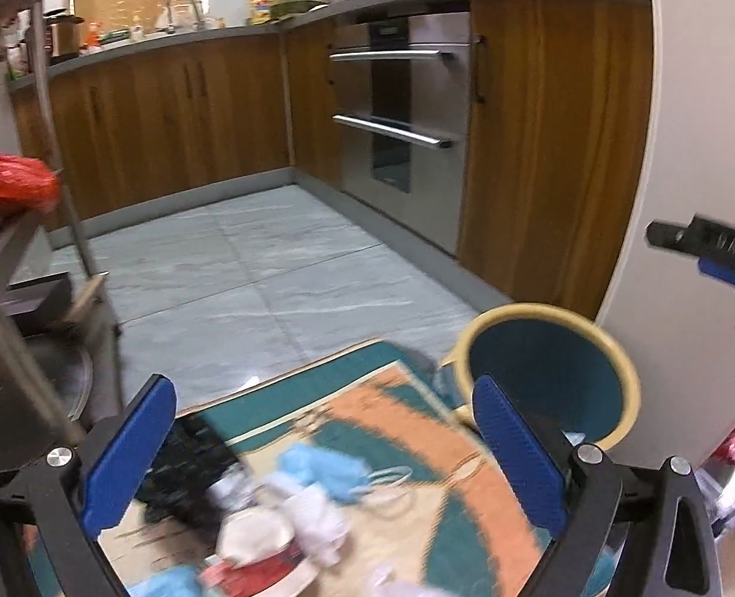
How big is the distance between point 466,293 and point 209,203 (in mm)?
1208

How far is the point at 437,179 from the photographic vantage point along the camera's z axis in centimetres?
88.4

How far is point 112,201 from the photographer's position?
1.265 metres

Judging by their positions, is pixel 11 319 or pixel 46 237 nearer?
pixel 11 319

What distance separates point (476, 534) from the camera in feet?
0.924

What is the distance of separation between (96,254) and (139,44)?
34.37 inches

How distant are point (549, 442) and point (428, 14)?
0.921m

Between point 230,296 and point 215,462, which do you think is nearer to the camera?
point 215,462

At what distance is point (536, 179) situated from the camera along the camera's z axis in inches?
25.14

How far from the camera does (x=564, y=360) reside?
50.4cm

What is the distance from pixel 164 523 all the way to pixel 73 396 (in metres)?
0.254

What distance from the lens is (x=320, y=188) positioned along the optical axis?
4.914 ft

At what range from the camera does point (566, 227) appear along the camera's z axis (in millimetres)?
616

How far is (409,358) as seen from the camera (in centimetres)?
47.7

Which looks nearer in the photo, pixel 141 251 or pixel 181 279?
pixel 181 279

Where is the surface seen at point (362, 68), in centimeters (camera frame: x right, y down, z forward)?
(0.5, -68.0, 95.0)

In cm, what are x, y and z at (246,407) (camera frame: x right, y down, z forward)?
(-13.6, 12.7, 39.9)

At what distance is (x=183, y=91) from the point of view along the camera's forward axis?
120.4 cm

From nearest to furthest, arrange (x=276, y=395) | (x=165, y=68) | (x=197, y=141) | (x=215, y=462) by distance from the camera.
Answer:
1. (x=215, y=462)
2. (x=276, y=395)
3. (x=165, y=68)
4. (x=197, y=141)

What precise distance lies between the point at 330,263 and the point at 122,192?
0.988m

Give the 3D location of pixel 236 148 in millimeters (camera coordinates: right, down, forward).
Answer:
(-568, -665, 1470)

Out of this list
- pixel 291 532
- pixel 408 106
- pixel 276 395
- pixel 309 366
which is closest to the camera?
pixel 291 532

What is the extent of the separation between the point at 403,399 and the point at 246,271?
809 millimetres
